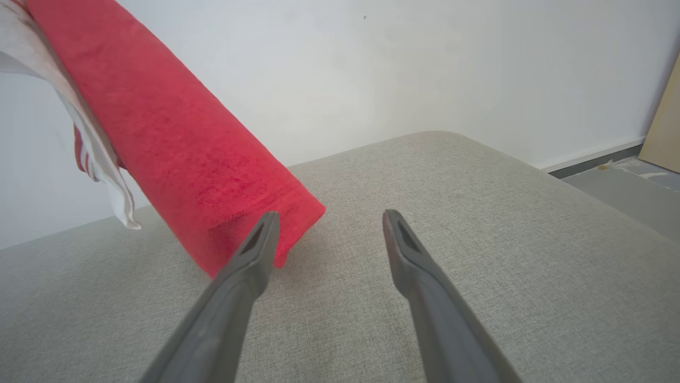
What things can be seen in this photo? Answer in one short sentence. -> A red cloth, a white cloth, two dark gripper fingers, a grey surface and a pale wall.
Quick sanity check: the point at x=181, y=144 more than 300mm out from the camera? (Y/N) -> N
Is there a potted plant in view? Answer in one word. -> No
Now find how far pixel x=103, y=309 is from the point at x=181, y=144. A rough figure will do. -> Roughly 195mm
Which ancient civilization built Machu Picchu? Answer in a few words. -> The Inca
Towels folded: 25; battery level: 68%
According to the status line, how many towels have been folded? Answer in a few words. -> 25 towels
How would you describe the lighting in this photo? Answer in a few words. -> Fairly even, soft light
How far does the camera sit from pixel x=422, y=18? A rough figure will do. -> Roughly 522mm
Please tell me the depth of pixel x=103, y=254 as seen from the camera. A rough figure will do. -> Roughly 307mm
